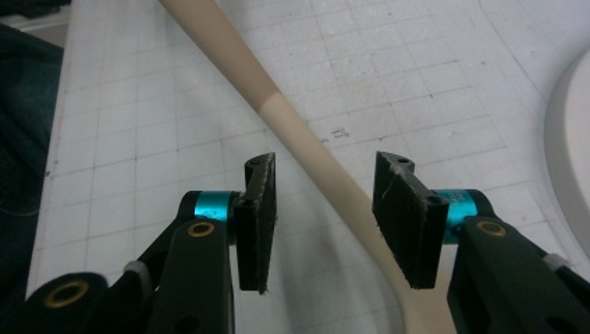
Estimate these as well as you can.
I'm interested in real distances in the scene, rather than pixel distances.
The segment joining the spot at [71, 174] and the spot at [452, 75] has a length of 8.7 inches.
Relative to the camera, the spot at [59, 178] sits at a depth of 6.4 inches.
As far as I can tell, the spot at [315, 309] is 5.0 inches from the camera.
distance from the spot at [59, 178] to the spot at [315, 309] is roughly 6.0 inches
